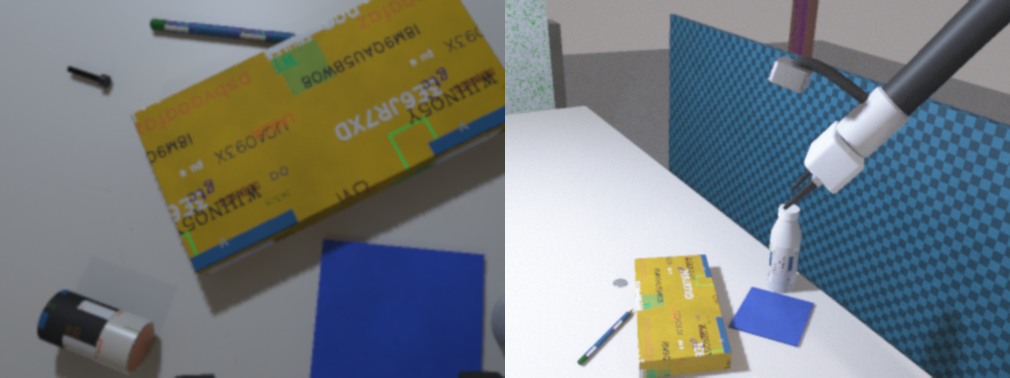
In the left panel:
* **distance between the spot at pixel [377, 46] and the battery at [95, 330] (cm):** 24.7
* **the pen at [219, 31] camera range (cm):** 38.7
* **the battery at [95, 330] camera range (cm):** 32.9
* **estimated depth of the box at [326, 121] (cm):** 33.6
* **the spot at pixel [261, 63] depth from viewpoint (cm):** 35.3
